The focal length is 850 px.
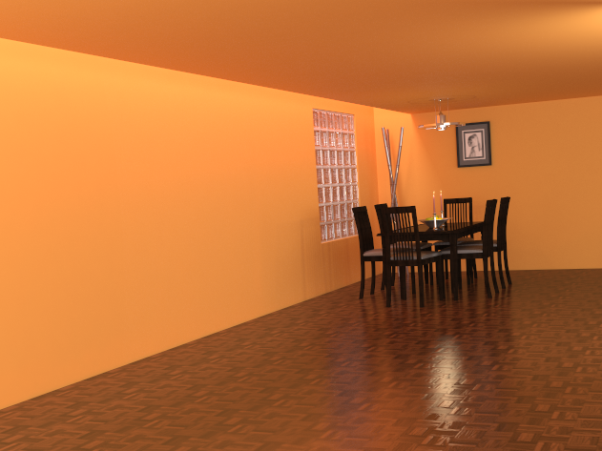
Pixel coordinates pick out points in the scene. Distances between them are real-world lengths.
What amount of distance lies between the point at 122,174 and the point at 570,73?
340cm

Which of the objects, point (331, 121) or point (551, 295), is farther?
point (331, 121)

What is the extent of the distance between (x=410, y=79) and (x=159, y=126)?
5.99 ft

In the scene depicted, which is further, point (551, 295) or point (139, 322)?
point (551, 295)

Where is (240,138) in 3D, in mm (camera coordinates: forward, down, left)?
(6541, -662, 458)

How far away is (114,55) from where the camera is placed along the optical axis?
14.3ft

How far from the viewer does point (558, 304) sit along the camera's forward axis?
627 cm

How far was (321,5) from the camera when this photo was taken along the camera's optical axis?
136 inches

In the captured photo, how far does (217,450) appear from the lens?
324cm

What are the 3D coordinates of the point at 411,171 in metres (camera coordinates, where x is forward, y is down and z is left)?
(9.18, -0.59, -1.20)

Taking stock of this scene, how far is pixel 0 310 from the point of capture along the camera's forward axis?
4.22 m

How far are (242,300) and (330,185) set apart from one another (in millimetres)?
2109

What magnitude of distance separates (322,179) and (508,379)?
4.20m

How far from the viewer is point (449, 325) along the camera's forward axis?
5683 mm

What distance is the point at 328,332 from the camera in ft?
18.9

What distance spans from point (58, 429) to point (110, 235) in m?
1.56

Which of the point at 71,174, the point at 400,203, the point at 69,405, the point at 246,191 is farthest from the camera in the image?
the point at 400,203

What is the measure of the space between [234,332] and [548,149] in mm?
4214

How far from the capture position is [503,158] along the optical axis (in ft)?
28.8

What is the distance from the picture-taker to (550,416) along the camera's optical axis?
11.1ft

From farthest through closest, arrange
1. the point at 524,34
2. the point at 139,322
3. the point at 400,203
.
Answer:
1. the point at 400,203
2. the point at 139,322
3. the point at 524,34

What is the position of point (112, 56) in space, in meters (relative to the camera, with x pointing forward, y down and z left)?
(4.39, -0.86, 0.96)

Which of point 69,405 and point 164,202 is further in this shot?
point 164,202
